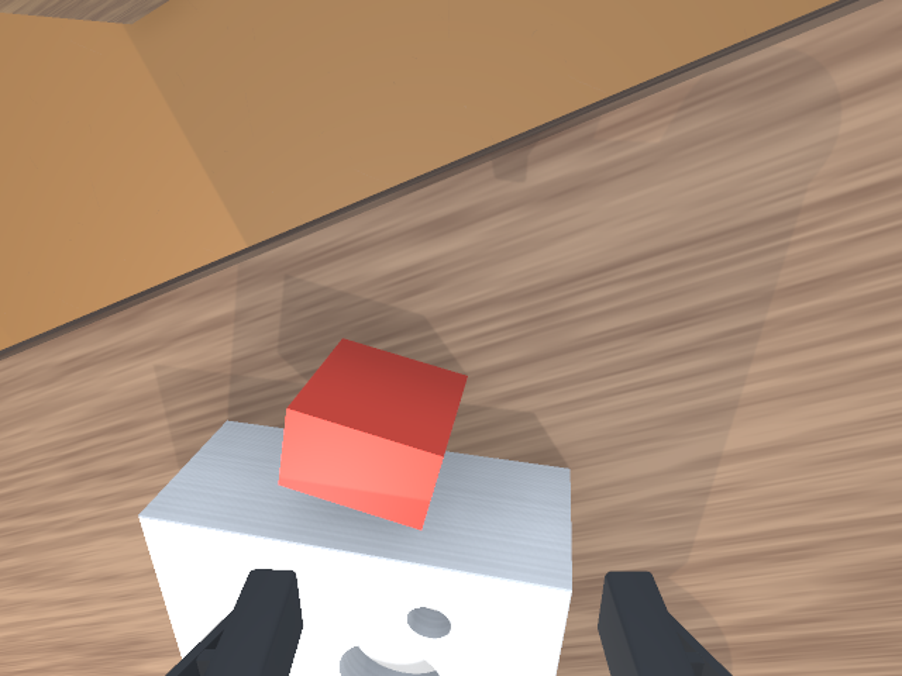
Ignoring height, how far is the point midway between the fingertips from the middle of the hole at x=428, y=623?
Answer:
Roughly 8.6 cm.
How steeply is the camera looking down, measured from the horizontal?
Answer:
Roughly 62 deg.
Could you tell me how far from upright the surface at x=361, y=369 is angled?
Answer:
Roughly 0 deg.
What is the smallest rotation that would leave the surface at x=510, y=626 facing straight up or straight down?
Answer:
Roughly 0 deg.
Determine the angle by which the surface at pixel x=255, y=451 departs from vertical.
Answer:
Roughly 0 deg.
